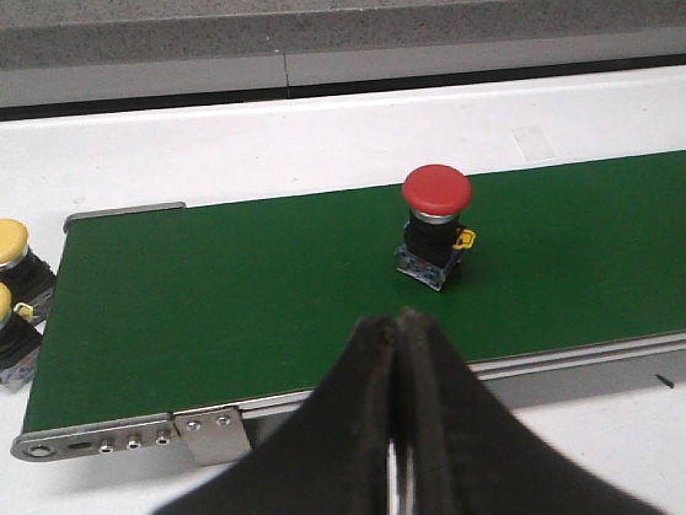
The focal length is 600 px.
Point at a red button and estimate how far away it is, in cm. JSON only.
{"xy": [435, 189], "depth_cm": 33.3}
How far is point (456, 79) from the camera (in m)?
0.64
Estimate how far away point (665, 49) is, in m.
0.65
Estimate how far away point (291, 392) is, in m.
0.33
